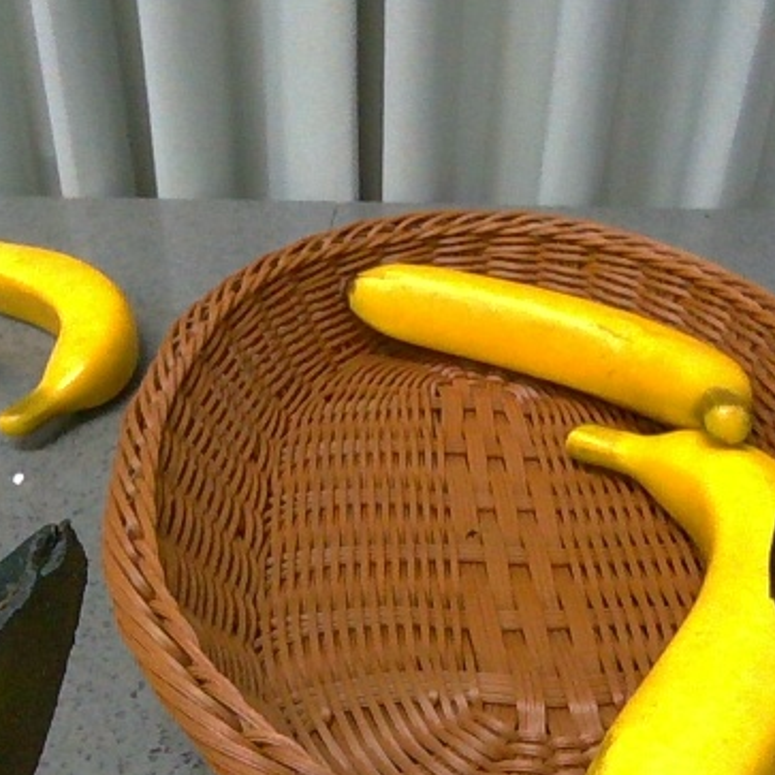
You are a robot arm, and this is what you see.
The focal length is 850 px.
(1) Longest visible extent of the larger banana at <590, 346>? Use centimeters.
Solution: Roughly 17.5 cm
